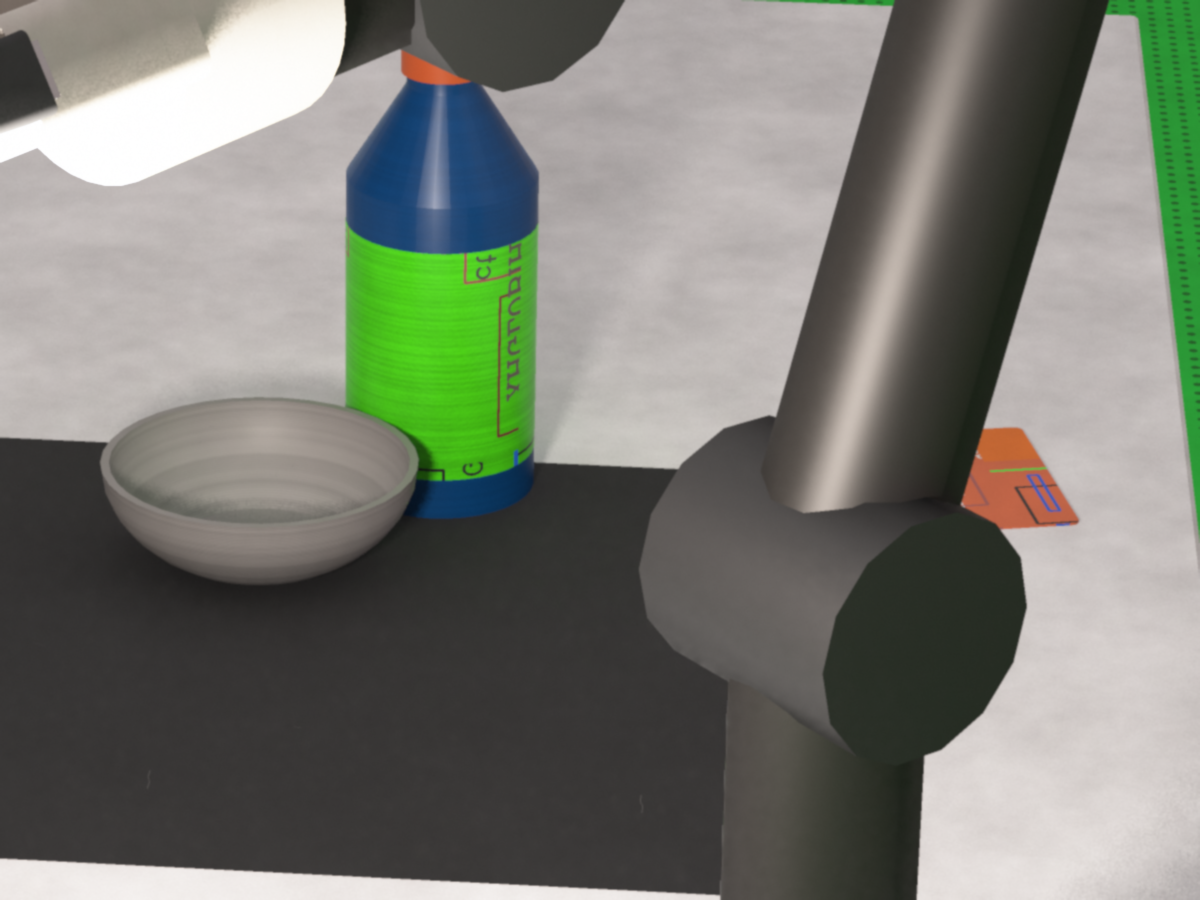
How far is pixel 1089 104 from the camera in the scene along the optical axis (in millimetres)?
2222

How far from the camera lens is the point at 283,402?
1.815 m

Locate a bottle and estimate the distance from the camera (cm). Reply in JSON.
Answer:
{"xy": [445, 291], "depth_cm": 177.7}

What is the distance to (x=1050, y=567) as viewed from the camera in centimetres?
178.8

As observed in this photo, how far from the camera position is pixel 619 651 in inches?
67.65

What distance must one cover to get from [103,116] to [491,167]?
671mm

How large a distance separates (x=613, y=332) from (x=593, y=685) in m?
0.307

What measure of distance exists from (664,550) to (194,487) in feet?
1.722

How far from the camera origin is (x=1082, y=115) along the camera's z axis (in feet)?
7.248

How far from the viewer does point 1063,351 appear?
1.967m

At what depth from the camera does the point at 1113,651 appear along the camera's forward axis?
1728mm

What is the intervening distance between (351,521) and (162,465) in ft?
0.336

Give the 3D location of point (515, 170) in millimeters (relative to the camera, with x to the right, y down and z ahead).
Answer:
(-30, -98, 1780)

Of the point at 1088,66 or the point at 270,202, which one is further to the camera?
the point at 270,202

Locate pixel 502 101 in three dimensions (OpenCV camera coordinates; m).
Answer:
(-0.043, -0.152, 2.209)

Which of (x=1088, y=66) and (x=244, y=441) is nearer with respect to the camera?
(x=1088, y=66)

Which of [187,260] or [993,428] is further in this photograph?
[187,260]

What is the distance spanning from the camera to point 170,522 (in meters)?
1.724
